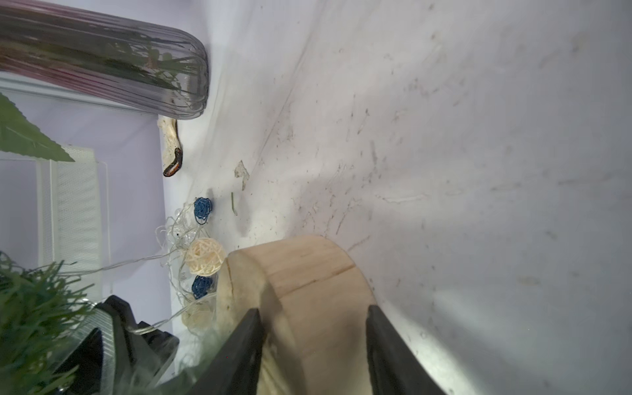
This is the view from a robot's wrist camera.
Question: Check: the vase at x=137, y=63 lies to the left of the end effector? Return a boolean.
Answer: true

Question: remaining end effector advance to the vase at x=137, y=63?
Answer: 21.3cm from the fingertips.

